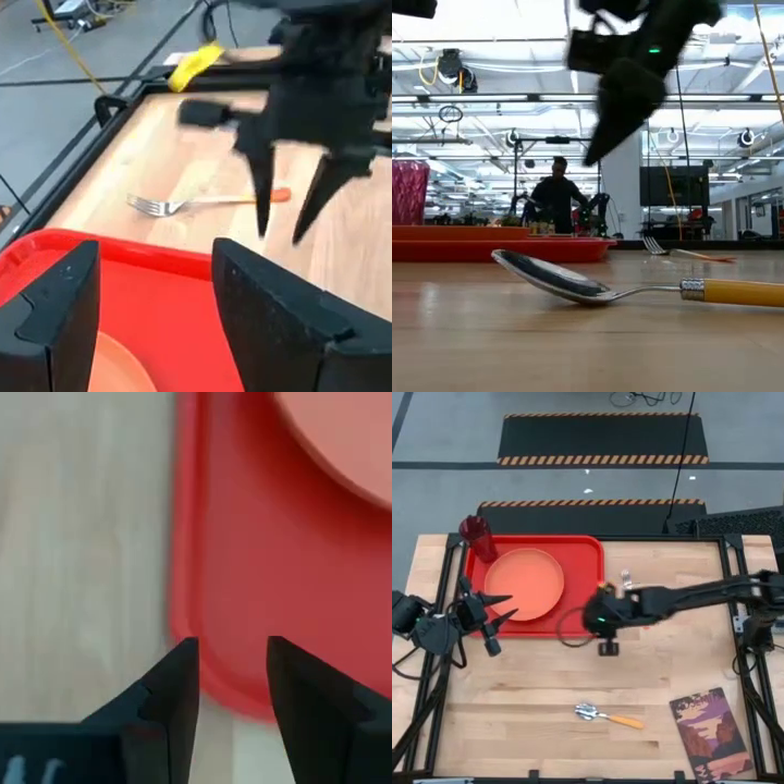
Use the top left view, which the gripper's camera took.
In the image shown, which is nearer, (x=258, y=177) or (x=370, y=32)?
(x=370, y=32)

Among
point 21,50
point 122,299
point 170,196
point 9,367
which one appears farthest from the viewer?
point 21,50

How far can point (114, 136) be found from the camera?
0.749 metres

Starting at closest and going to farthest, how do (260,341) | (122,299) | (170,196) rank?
(260,341) → (122,299) → (170,196)

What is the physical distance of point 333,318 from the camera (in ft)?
0.226

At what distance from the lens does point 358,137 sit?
0.265 m

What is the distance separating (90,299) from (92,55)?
13.842 feet

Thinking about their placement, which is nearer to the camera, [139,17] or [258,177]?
[258,177]

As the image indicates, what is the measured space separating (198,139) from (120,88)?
8.769 feet

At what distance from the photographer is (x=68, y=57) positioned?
4.023 meters

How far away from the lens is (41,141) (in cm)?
281.9

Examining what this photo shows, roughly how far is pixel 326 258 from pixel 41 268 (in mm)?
340

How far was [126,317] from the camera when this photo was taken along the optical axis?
17.57 inches

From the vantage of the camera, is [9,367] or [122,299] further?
[122,299]

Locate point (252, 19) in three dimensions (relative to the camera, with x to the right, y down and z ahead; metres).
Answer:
(0.421, -1.353, 3.277)

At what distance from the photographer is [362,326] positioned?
0.067m

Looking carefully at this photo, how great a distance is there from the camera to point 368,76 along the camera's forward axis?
0.938ft

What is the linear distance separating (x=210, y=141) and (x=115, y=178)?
0.163 meters

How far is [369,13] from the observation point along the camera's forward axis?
9.98 inches

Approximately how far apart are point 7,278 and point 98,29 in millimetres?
4624

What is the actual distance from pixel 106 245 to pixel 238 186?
0.648ft

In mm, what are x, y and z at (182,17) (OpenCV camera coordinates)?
(-146, -1805, 4189)

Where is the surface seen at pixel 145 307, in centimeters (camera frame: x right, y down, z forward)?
(-5.6, 12.2, 45.1)
